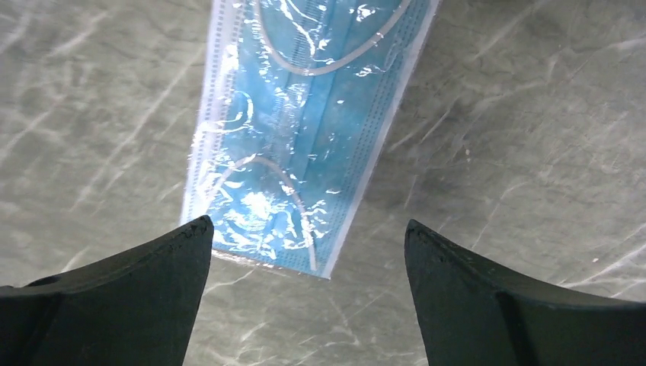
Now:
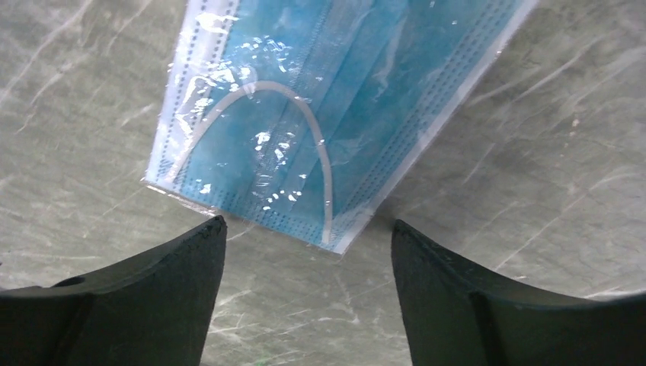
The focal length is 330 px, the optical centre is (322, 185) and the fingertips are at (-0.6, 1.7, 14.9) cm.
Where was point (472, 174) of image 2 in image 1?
[409, 199]
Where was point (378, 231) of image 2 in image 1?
[353, 255]
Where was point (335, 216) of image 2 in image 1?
[316, 246]
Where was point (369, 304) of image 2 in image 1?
[364, 324]
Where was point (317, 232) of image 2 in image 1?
[306, 261]
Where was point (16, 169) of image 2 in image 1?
[90, 242]
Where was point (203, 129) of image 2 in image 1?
[214, 194]
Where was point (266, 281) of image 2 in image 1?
[275, 312]
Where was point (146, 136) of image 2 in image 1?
[177, 204]
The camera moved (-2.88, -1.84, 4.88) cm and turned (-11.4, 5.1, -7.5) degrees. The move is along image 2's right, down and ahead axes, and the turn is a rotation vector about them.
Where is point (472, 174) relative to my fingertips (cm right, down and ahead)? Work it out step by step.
In image 1: (409, 199)
Lens distortion: small
With the camera's turn undone = (409, 199) rotated by (11.4, -5.1, 7.5) degrees = (381, 143)
Parallax in x = 381 - 472 = -91 px
Pixels from centre = 381 - 322 = 59 px
Depth = (focal length × move right - pixels from centre × move ahead) / parallax = (330 × (-2.88) - 59 × 4.88) / (-91) = (-950.4 - 287.92) / (-91) = -1238.32 / (-91) = 13.6 cm
Right of the camera = (x - centre x) × depth / focal length = (472 - 322) × 13.6 / 330 = 6.2 cm
Down from the camera = (y - centre y) × depth / focal length = (174 - 185) × 13.6 / 330 = -0.5 cm
From the fingertips = (right, down, depth) - fingertips = (6.2, -0.5, 13.6) - (-0.6, 1.7, 14.9) = (6.8, -2.2, -1.3) cm
Would closing now pinch that exact spot? no
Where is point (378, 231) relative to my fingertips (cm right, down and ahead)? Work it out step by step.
In image 1: (353, 255)
Lens distortion: small
With the camera's turn undone = (353, 255) rotated by (11.4, -5.1, 7.5) degrees = (318, 190)
Parallax in x = 318 - 378 = -60 px
Pixels from centre = 318 - 322 = -4 px
Depth = (focal length × move right - pixels from centre × move ahead) / parallax = (330 × (-2.88) - (-4) × 4.88) / (-60) = (-950.4 - (-19.52)) / (-60) = -930.88 / (-60) = 15.5 cm
Right of the camera = (x - centre x) × depth / focal length = (378 - 322) × 15.5 / 330 = 2.6 cm
Down from the camera = (y - centre y) × depth / focal length = (231 - 185) × 15.5 / 330 = 2.2 cm
From the fingertips = (right, down, depth) - fingertips = (2.6, 2.2, 15.5) - (-0.6, 1.7, 14.9) = (3.2, 0.5, 0.6) cm
Would closing now pinch that exact spot? maybe
